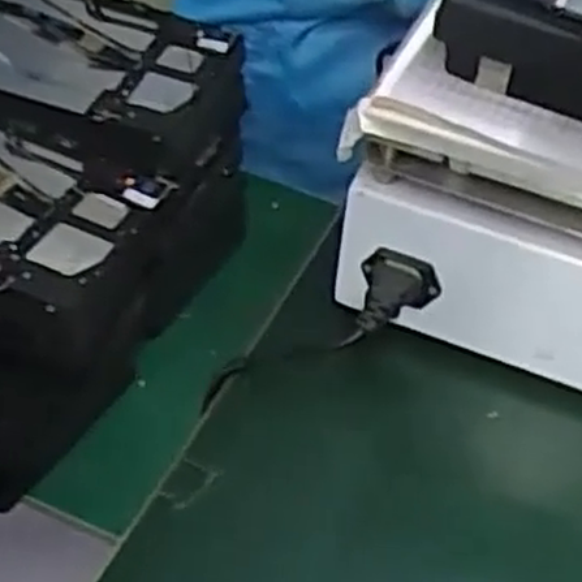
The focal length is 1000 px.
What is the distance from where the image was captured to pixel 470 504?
0.507 meters

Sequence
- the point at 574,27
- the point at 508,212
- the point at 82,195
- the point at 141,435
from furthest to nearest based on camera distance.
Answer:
the point at 141,435, the point at 82,195, the point at 508,212, the point at 574,27

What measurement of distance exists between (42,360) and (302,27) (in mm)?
517

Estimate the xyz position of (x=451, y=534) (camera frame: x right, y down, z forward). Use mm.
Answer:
(79, 120, 496)

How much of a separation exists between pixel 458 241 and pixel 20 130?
14.91 inches

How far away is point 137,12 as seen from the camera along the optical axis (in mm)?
833

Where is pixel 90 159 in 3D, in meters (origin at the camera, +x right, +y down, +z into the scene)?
(-0.144, -0.095, 0.719)

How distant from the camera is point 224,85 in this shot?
0.800 m

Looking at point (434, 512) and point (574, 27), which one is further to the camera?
point (434, 512)

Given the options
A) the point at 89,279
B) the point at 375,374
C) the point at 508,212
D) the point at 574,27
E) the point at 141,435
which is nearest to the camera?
the point at 574,27

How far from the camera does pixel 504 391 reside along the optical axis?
0.544m

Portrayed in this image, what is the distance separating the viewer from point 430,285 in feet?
1.723

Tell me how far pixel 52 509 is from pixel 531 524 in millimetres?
385

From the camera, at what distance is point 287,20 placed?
1.009 metres

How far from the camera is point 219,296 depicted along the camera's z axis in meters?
0.984

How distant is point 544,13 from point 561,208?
0.293ft

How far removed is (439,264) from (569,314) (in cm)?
6.9

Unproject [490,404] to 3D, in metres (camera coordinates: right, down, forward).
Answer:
(0.107, 0.061, 0.540)

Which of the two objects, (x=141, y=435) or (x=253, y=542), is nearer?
(x=253, y=542)

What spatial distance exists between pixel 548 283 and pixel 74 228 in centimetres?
32.0

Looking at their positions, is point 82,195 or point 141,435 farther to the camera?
point 141,435

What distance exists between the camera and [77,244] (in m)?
0.651

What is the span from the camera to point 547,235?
477 mm
